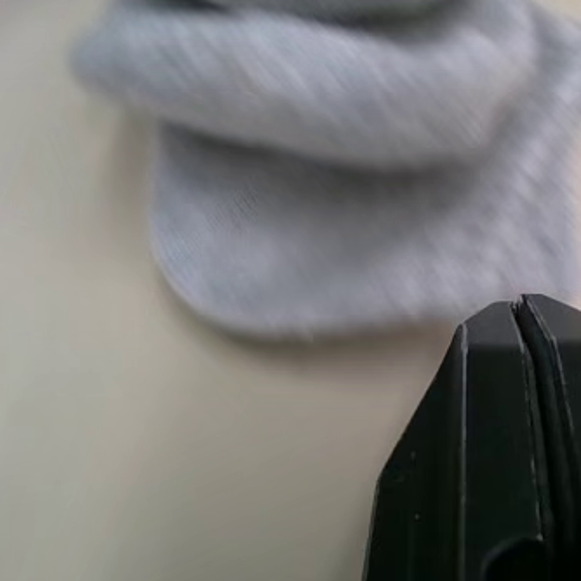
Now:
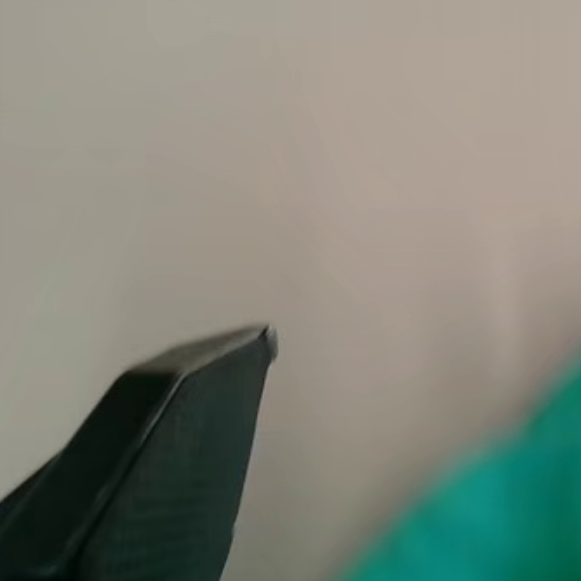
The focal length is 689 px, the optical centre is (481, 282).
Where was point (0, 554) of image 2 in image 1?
on the gripper
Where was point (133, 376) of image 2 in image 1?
on the gripper
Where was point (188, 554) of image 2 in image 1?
on the gripper
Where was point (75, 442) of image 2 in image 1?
on the gripper
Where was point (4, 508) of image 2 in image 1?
on the gripper
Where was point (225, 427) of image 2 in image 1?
on the gripper
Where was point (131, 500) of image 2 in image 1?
on the gripper
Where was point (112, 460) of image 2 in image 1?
on the gripper
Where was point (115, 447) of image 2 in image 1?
on the gripper
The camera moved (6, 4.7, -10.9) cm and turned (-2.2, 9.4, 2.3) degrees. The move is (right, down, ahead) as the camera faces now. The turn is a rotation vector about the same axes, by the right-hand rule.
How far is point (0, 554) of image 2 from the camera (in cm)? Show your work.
Same point in image 1: it moves with the camera, so can't triangulate
Estimated depth ≈ 5.5 cm
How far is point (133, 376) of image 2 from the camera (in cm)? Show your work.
Same point in image 1: it moves with the camera, so can't triangulate
Estimated depth ≈ 7.3 cm
